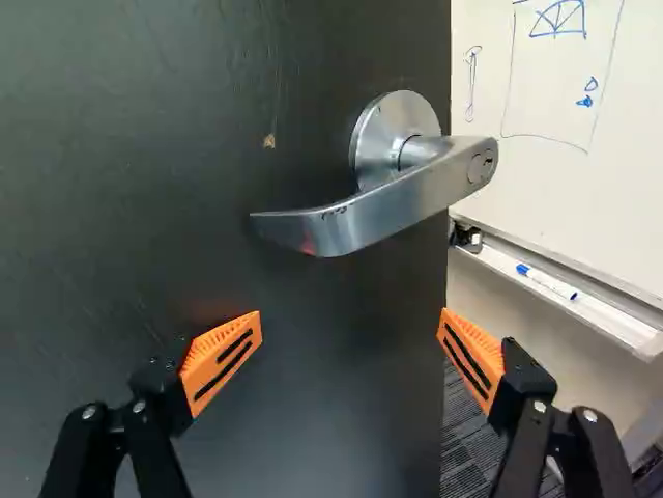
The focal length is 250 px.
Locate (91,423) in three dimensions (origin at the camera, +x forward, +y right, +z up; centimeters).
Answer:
(9.3, -9.6, -6.4)

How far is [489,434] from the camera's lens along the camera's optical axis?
2.796ft

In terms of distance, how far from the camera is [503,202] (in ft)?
1.907

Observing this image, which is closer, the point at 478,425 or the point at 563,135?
the point at 563,135

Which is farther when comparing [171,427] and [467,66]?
[467,66]

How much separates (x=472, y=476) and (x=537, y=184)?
0.877m

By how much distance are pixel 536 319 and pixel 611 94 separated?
1.921 feet

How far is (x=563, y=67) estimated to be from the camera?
40.7 cm

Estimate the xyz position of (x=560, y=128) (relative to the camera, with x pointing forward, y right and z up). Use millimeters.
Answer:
(438, 399, 237)

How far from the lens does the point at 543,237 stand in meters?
0.530

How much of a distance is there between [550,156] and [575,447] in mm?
556

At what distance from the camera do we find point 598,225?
1.429ft

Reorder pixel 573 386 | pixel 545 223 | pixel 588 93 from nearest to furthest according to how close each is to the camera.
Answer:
pixel 588 93
pixel 545 223
pixel 573 386

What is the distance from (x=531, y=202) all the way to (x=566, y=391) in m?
0.587

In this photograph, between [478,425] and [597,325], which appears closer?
[597,325]

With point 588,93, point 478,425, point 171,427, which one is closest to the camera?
point 171,427

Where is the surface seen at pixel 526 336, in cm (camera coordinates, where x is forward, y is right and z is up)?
(77.5, 59.0, -24.3)

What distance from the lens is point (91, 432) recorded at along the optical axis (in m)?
0.089

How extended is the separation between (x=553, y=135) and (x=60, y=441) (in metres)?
0.689

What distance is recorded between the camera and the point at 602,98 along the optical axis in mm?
374

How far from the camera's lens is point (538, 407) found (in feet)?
0.339

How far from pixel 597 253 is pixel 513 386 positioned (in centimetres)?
53.1

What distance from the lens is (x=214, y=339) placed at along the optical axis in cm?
14.0
